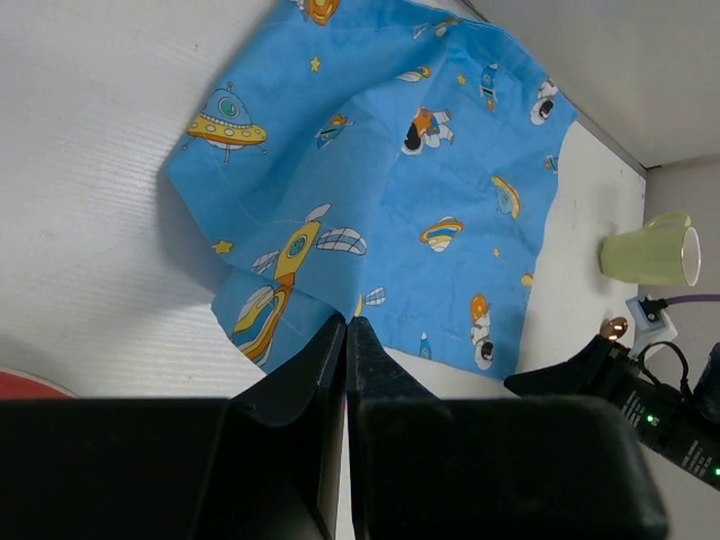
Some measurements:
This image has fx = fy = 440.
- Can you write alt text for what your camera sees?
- A black gripper over a blue space-themed cloth on a white surface, with a green mug off to the right.
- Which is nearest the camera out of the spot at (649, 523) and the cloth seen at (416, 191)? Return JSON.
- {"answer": "spot at (649, 523)"}
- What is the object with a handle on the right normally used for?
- It is normally used for holding drinks such as tea or coffee.
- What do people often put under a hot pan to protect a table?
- A trivet
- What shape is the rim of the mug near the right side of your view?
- Round
